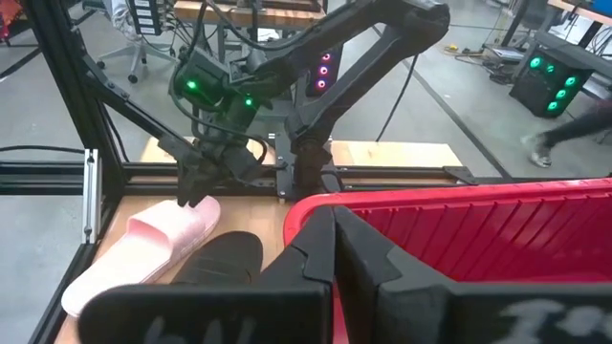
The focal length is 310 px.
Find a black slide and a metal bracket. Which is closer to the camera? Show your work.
Black slide: pixel (224, 263), depth ≈ 42.6 cm
Metal bracket: pixel (92, 168), depth ≈ 50.0 cm
Compare the depths: 42.6 < 50.0
Closer: black slide
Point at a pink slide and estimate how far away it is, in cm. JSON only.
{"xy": [168, 230], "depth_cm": 47.0}
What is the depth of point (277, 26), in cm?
156.5
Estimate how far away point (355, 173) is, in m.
0.66
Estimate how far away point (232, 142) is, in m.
0.48
